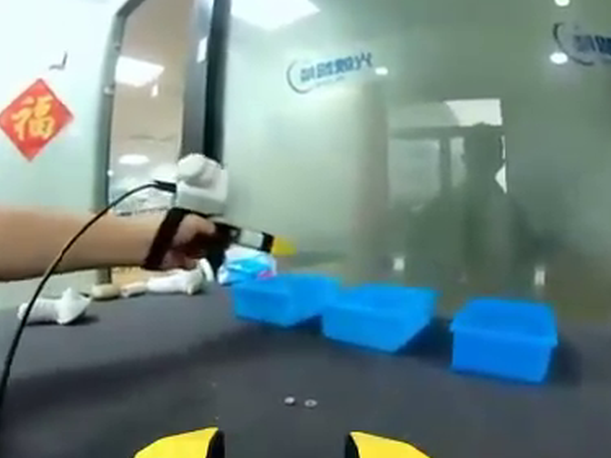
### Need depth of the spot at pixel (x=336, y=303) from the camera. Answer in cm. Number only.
43

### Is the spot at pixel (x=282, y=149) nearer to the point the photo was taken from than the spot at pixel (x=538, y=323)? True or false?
False.

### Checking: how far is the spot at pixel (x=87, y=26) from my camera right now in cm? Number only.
144

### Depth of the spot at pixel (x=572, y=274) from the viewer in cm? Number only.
48

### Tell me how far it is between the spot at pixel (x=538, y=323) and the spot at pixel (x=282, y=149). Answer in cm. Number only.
70

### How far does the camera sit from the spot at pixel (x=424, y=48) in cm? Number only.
63

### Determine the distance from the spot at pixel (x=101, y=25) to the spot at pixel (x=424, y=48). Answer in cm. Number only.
187

